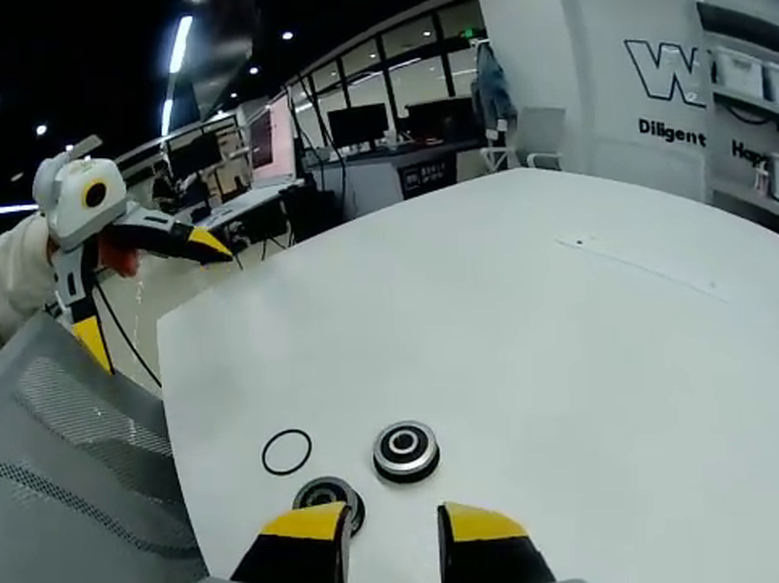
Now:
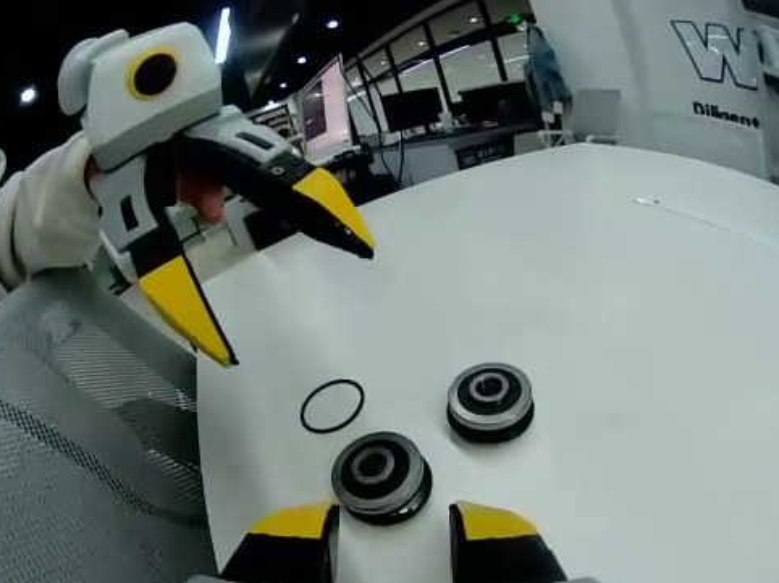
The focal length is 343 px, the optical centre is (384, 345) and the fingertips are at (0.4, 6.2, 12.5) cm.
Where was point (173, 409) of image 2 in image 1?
[148, 453]
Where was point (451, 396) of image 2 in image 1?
[376, 448]
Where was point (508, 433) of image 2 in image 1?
[420, 475]
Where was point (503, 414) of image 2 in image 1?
[415, 462]
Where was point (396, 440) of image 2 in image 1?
[337, 483]
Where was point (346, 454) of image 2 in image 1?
[301, 494]
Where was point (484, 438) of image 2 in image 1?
[402, 480]
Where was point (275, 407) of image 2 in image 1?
[241, 451]
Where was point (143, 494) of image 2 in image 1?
[131, 531]
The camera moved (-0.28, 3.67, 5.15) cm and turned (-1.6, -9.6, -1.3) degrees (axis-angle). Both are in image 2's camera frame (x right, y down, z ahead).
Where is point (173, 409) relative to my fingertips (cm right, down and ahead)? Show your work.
In image 1: (148, 453)
Lens distortion: too large to triangulate
Depth by eye ≈ 26.3 cm
Right of the camera ≈ -19.0 cm
Down from the camera ≈ 5.8 cm
From the fingertips = (right, down, depth) - fingertips = (-19.0, 5.8, 26.3) - (0.4, 6.2, 12.5) = (-19.4, -0.4, 13.8) cm
Between the fingers? no
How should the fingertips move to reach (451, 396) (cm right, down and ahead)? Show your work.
In image 1: (376, 448)
Lens distortion: too large to triangulate
Depth by eye ≈ 16.4 cm
Right of the camera = (x - centre x) · depth / focal length = (451 - 384) · 16.4 / 343 = 3.2 cm
Down from the camera = (y - centre y) · depth / focal length = (396 - 345) · 16.4 / 343 = 2.4 cm
From the fingertips = (right, down, depth) - fingertips = (3.2, 2.4, 16.4) - (0.4, 6.2, 12.5) = (2.8, -3.8, 3.9) cm
Between the fingers? no
